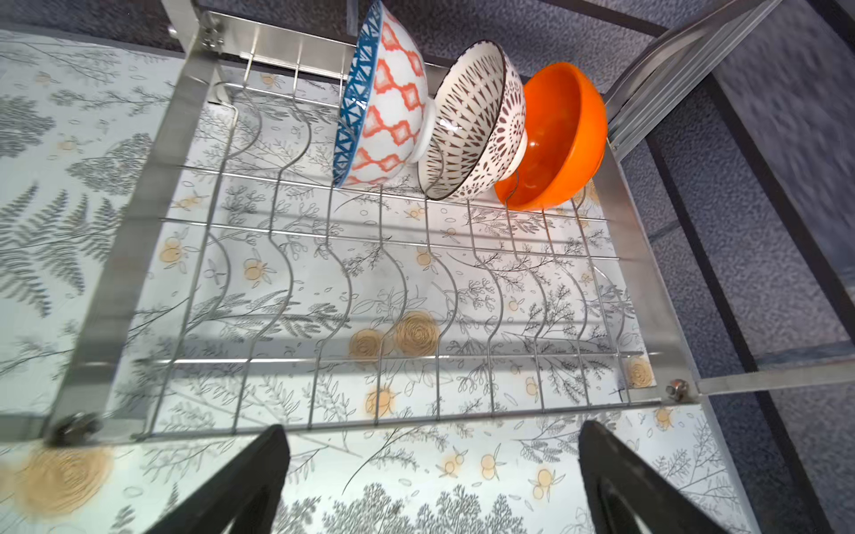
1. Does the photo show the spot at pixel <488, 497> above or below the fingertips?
below
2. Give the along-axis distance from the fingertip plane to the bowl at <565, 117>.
22 centimetres
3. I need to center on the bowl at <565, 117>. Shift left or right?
right
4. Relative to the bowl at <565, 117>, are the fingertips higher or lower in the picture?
lower
